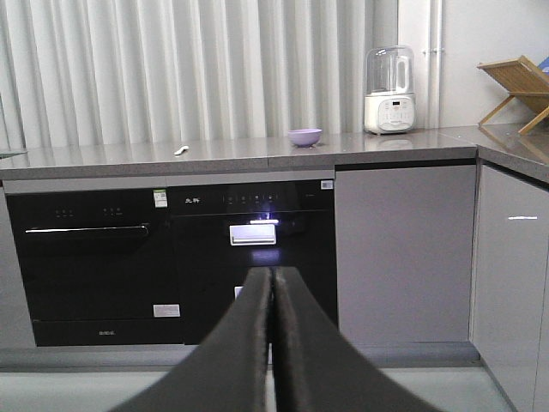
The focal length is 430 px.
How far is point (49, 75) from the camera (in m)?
2.072
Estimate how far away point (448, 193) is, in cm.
143.7
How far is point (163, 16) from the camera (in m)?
1.997
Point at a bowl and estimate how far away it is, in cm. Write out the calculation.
Location: (304, 137)
Endpoints: (289, 137), (319, 137)
Size in the image = 319 - 289 = 30 px
True size: about 11.2 cm
Distance from the camera = focal length * true size / size in the image = 430 * 11.2 / 30 = 160.5 cm
